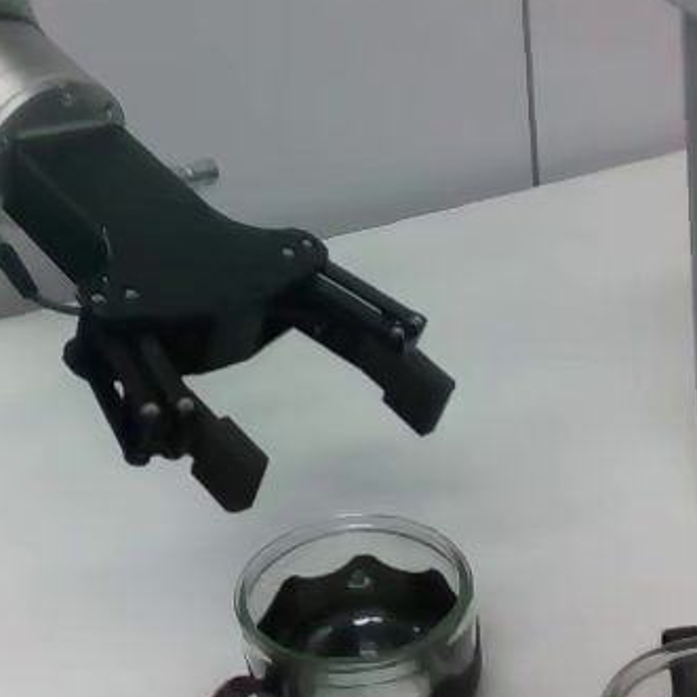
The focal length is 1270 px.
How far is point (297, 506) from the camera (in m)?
0.516
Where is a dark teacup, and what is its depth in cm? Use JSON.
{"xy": [354, 609], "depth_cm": 42.3}
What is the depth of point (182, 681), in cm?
44.1
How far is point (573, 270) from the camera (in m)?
0.649
